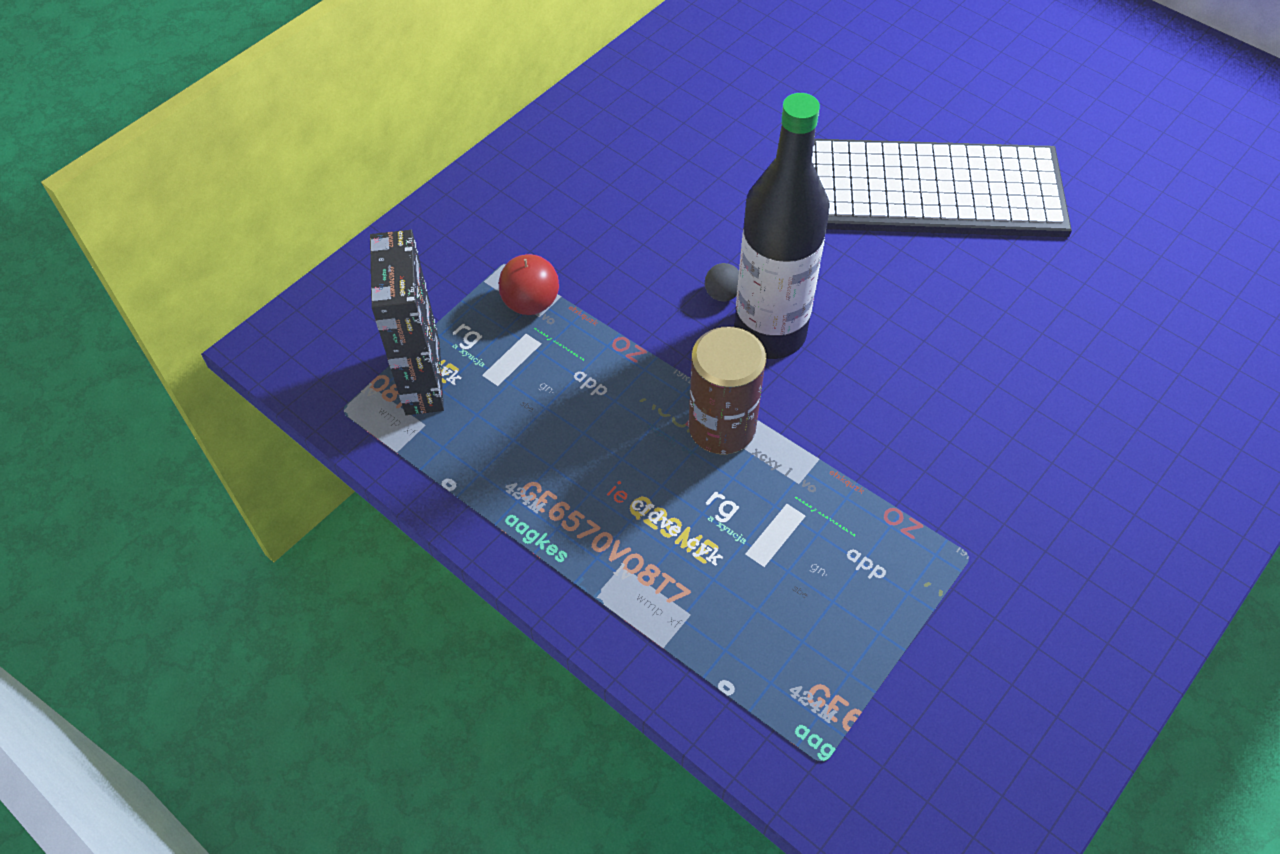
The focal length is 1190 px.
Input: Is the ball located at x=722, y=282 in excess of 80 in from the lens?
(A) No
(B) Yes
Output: (A) No
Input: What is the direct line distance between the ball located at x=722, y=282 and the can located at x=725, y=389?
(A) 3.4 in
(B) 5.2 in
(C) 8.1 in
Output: (C) 8.1 in
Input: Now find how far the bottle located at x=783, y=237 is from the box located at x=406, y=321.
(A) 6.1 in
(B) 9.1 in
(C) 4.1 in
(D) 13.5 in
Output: (D) 13.5 in
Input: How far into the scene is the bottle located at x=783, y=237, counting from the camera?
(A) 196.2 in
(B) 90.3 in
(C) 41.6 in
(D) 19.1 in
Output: (C) 41.6 in
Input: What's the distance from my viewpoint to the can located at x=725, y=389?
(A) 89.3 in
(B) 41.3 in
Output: (B) 41.3 in
